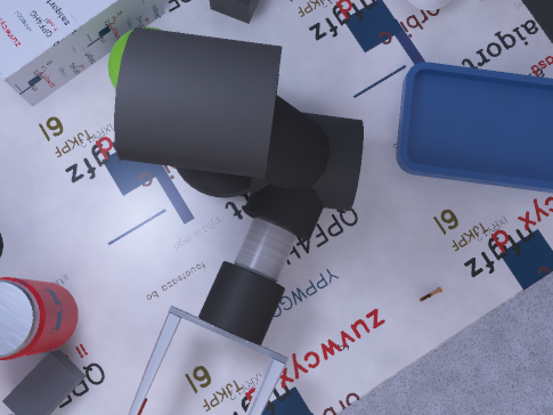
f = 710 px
Seen from the camera, of the tray at 490,128 and the point at 253,206 the further one is the tray at 490,128.
In this image, the depth of the block at 43,389 is roughly 684 millimeters.
Judging by eye, the jar at 16,318 is 589 millimeters from the camera.
Going straight from the tray at 490,128 to the block at 43,389 covers 532 millimeters.
